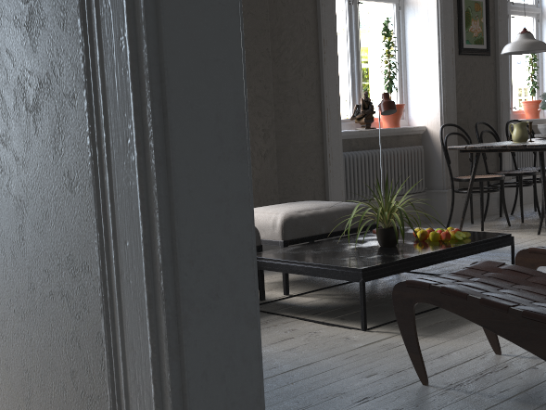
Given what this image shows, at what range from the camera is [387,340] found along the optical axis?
3605mm

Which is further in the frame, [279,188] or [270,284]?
[279,188]

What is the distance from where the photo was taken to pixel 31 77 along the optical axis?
1.67 meters

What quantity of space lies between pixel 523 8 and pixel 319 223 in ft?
17.7

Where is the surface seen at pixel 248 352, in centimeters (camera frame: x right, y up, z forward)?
(-4, -27, 148)

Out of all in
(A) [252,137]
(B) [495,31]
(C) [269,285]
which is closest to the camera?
(C) [269,285]

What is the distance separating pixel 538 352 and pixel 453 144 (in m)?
5.15

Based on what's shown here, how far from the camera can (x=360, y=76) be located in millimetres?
7290

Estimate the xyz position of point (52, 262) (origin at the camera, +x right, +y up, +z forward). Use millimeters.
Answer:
(-455, -118, 1686)

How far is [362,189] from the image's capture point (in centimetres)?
698

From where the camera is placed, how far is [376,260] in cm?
399

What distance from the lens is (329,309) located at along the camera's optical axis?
429cm

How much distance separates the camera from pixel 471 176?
6.86 meters

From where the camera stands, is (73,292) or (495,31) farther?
(495,31)

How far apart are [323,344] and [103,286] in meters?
2.22

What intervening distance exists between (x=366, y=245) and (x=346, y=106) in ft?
27.0

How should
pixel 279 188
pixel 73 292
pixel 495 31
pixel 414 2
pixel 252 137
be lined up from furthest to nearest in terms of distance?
pixel 495 31, pixel 414 2, pixel 279 188, pixel 252 137, pixel 73 292

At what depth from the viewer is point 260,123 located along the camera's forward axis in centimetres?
573

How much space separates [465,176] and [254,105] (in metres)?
2.46

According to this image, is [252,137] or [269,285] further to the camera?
[252,137]

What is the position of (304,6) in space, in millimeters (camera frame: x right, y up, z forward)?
(239, 1513, 6277)

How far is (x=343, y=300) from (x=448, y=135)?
317 cm

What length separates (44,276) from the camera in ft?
5.64
